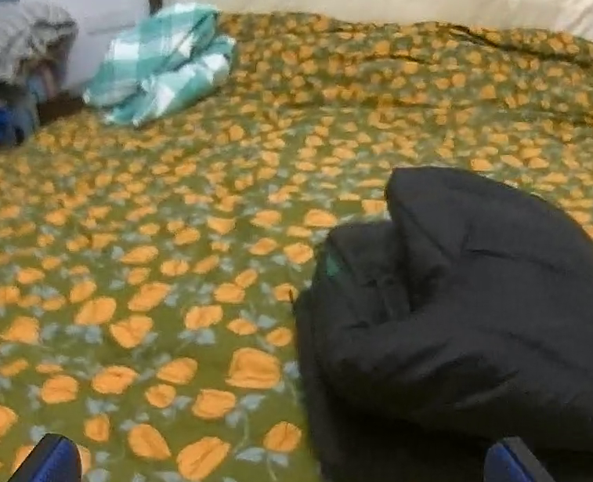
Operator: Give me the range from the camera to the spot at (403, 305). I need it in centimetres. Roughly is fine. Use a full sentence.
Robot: The distance from the camera to the spot at (403, 305) is 38 cm.
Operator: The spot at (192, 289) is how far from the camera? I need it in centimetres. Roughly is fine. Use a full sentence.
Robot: The distance from the camera to the spot at (192, 289) is 56 cm.
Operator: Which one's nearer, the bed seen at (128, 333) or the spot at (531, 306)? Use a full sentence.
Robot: The bed seen at (128, 333) and the spot at (531, 306) differ in depth, and the closer of them is the spot at (531, 306).
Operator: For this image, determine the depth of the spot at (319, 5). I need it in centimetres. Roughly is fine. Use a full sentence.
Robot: Relative to the camera, the spot at (319, 5) sits at a depth of 146 cm.
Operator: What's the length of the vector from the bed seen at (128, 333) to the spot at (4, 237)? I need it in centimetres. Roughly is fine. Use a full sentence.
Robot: Going straight from the bed seen at (128, 333) to the spot at (4, 237) covers 39 cm.
